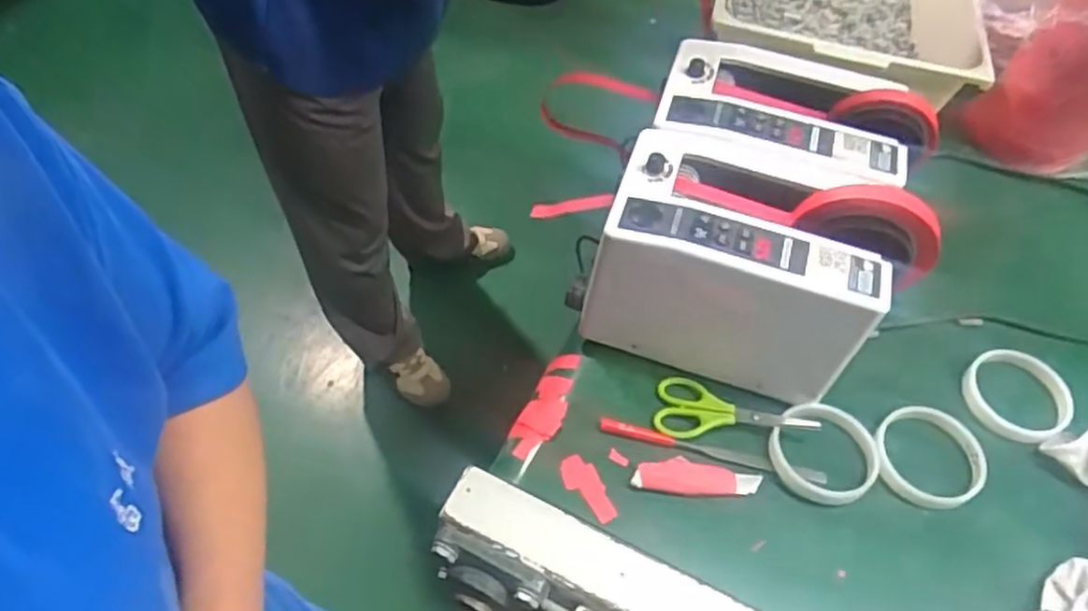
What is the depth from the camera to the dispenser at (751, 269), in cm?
60.0
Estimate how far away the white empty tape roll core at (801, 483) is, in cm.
59.0
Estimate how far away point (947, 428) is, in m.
0.59
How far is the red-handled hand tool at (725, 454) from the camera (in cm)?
59.0
